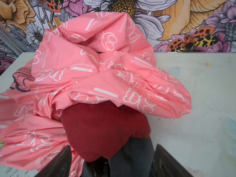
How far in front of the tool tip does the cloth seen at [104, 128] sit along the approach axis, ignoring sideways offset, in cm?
Close to 5.5 centimeters.

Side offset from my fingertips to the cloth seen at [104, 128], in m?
Roughly 0.012 meters left.

